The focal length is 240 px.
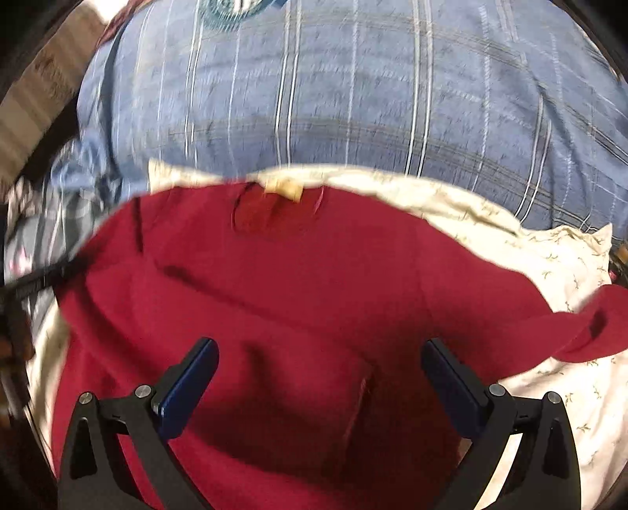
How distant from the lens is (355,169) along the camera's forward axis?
10.34 inches

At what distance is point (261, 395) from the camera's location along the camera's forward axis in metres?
0.121

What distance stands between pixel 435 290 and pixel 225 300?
15.1cm

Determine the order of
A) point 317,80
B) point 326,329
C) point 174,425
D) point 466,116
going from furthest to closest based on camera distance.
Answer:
point 317,80, point 466,116, point 326,329, point 174,425

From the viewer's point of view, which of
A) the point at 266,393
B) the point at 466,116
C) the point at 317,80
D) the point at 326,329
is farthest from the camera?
the point at 317,80

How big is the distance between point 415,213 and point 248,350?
0.217 meters

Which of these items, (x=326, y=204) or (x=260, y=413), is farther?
(x=326, y=204)

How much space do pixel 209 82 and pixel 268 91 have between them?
3.94 inches

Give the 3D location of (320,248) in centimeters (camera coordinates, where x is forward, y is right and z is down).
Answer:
(19.8, 0.2, -1.6)

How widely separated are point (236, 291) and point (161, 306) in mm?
65

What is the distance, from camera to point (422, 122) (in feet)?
0.695

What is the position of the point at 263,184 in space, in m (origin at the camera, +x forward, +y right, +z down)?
(0.275, -0.065, -0.099)

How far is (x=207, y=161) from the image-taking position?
11.76 inches

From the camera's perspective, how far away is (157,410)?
0.056 m

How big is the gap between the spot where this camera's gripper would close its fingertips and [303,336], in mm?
18

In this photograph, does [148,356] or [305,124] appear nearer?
[148,356]

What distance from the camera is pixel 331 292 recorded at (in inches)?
6.34

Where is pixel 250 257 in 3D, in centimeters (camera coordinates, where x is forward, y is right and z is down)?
(18.4, -5.2, -0.8)

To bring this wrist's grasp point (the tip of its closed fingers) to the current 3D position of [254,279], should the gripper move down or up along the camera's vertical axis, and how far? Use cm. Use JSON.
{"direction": "up", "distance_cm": 2.8}

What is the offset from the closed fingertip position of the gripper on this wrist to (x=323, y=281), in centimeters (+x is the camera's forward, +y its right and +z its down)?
(3.7, 0.3, -2.7)

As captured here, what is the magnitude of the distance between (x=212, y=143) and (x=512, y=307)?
1.262ft

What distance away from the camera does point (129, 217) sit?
21.8 cm

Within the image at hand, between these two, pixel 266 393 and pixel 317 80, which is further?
pixel 317 80

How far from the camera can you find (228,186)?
27.2 centimetres

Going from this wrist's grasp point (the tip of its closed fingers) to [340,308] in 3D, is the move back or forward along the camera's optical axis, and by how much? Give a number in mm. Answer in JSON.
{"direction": "forward", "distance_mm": 23}

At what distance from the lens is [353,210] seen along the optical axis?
0.238 m

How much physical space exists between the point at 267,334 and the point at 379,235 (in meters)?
0.131
